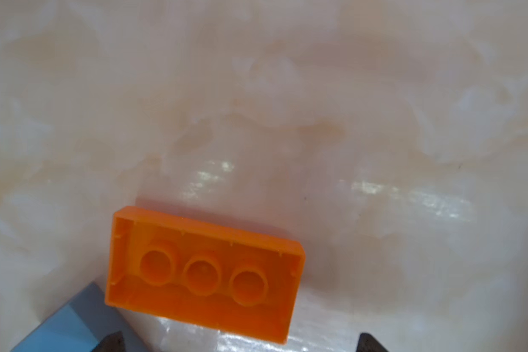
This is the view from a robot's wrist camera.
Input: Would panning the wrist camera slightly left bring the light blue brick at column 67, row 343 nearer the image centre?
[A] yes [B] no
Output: [A]
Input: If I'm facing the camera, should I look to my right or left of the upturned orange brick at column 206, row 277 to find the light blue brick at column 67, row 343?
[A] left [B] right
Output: [B]
